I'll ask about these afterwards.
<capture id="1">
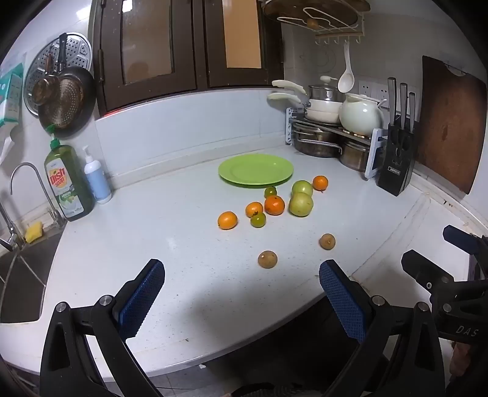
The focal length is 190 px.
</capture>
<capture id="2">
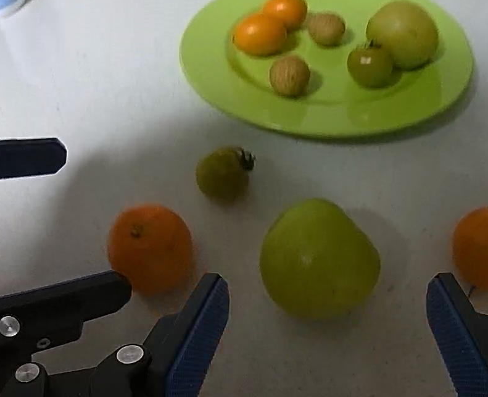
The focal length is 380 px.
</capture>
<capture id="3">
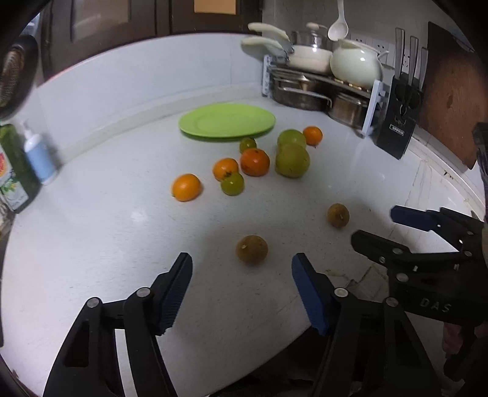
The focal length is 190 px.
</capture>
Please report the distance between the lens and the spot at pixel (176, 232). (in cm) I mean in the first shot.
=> 35.8 cm
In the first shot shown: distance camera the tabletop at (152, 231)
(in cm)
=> 36.0 cm
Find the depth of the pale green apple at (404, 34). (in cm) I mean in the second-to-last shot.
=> 21.5 cm
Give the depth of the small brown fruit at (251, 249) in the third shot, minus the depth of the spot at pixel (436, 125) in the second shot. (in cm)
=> -5.5 cm
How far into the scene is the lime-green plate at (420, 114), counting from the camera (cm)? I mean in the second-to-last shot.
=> 20.1 cm
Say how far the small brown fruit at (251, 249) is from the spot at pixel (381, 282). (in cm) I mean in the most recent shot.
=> 15.0 cm
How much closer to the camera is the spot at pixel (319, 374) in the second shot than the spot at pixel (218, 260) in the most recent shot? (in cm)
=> 2.7 cm
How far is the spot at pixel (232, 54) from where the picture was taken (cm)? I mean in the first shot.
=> 55.9 cm
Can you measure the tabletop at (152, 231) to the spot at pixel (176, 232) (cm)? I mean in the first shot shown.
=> 5.8 cm
